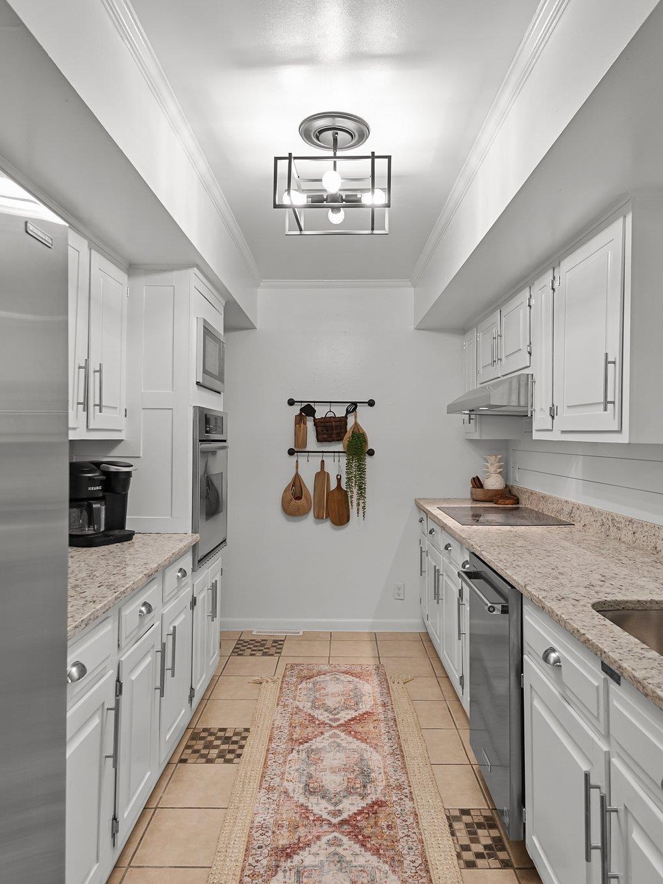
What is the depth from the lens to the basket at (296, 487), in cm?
409.5
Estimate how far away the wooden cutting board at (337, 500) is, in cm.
410.2
